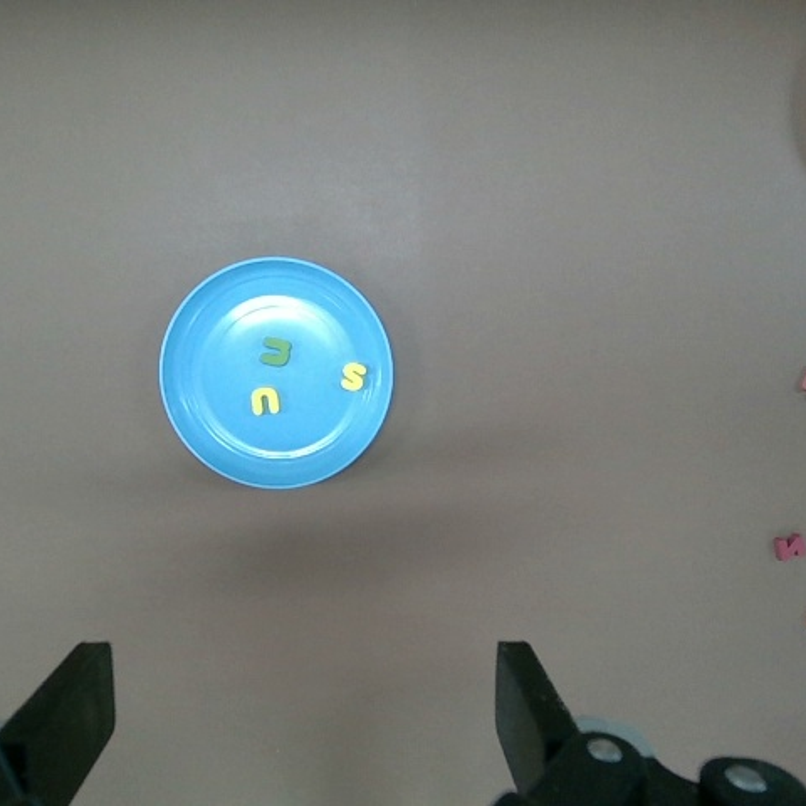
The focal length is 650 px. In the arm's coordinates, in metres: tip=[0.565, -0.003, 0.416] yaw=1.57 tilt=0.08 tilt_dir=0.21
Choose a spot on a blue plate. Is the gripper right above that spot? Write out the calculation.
Blue plate: pixel (277, 370)
Going straight down, the gripper lands at: (327, 401)
Offset right in the image ~ -0.043 m
Offset up in the image ~ 0.028 m
Image right, in the arm's axes = (cos(yaw), sin(yaw)) = (cos(1.57), sin(1.57)) = (0.001, 1.000)
Image up, in the arm's axes = (-sin(yaw), cos(yaw)) = (-1.000, 0.001)
Move = offset right * image right + offset up * image up = -0.043 * (0.001, 1.000) + 0.028 * (-1.000, 0.001) = (-0.028, -0.043) m
Goal = tip + move = (0.565, -0.003) + (-0.028, -0.043) = (0.537, -0.046) m
Distance to move = sqrt((-0.028)**2 + (-0.043)**2) = 0.051 m
Lined up (within 0.02 m)? 0.051 >= 0.02, so no
